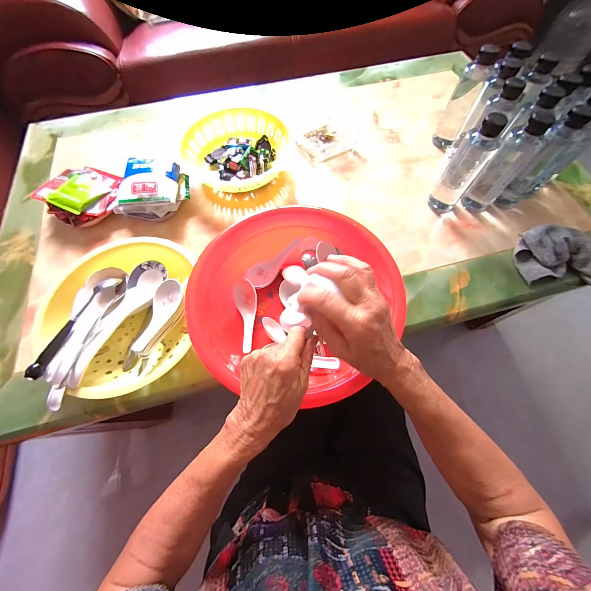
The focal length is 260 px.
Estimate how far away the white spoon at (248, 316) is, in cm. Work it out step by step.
Edges: (238, 280), (250, 352)
Physical size across the line of sight: about 12.3 cm
Size in pixels = sqrt((250 - 238)^2 + (352 - 280)^2) = 73 px
Depth = focal length * physical size / size in pixels = 260 * 12.3 / 73 = 43.8 cm
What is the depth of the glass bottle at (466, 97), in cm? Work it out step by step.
Edges: (491, 43), (440, 149)
Physical size across the line of sight: about 24.6 cm
Size in pixels = sqrt((491 - 440)^2 + (149 - 43)^2) = 118 px
Depth = focal length * physical size / size in pixels = 260 * 24.6 / 118 = 54.2 cm
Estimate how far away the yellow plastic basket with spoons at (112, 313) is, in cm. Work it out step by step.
Edges: (110, 243), (110, 398)
Physical size across the line of sight: about 25.2 cm
Size in pixels = 398 - 243 = 155 px
Depth = focal length * physical size / size in pixels = 260 * 25.2 / 155 = 42.3 cm
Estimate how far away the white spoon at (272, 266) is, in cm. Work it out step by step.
Edges: (245, 276), (301, 241)
Physical size across the line of sight: about 11.8 cm
Size in pixels = sqrt((301 - 245)^2 + (276 - 241)^2) = 66 px
Depth = focal length * physical size / size in pixels = 260 * 11.8 / 66 = 46.5 cm
